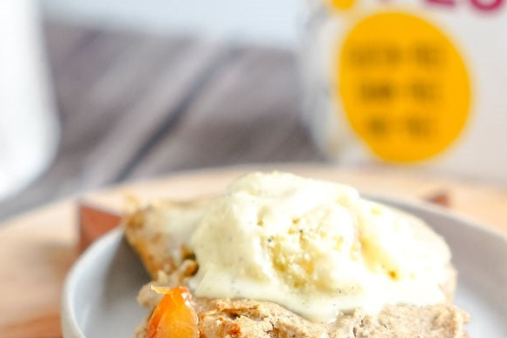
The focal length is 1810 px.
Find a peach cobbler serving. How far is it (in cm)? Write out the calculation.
Position in the image: (297, 297)
Edge pixels: (148, 271), (464, 328)
Apparent span = √((464 - 148)² + (328 - 271)²) = 321 px
Actual span ≈ 9.7 cm
Depth = focal length · actual span / apparent span = 1810 · 9.7 / 321 = 54.7 cm
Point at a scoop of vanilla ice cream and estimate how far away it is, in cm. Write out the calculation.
Position in the image: (315, 248)
Edge pixels: (193, 232), (448, 266)
Apparent span = √((448 - 193)² + (266 - 232)²) = 257 px
Actual span ≈ 8.0 cm
Depth = focal length · actual span / apparent span = 1810 · 8.0 / 257 = 56.3 cm
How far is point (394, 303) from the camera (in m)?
0.557
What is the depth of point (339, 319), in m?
0.544
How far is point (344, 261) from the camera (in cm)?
55.4
